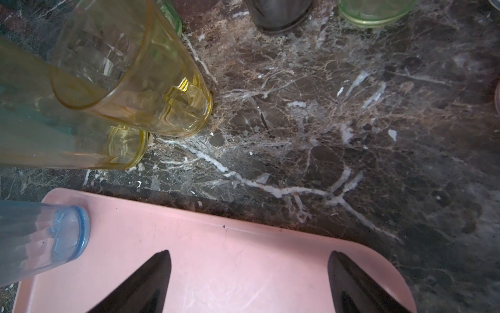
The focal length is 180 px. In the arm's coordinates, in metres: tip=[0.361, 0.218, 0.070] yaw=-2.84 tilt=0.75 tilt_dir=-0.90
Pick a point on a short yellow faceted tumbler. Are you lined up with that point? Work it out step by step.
Short yellow faceted tumbler: at (125, 74)
Spot straight below the gripper: (266, 243)
Error right in the picture: about -0.051 m
Error up in the picture: about 0.090 m
Picture right, in the arm's axes = (cos(yaw), sin(yaw)) = (cos(-2.84), sin(-2.84)) = (-0.955, -0.297)
Picture up, in the arm's axes = (-sin(yaw), cos(yaw)) = (0.297, -0.955)
Move = error right * picture right + error up * picture up = -0.051 * (-0.955, -0.297) + 0.090 * (0.297, -0.955) = (0.075, -0.071) m
Goal = tip + move = (0.361, 0.218) + (0.075, -0.071) = (0.436, 0.147) m
Length of the move = sqrt(0.075^2 + (-0.071)^2) = 0.103 m
Lined up (within 0.02 m)? 0.103 >= 0.02, so no
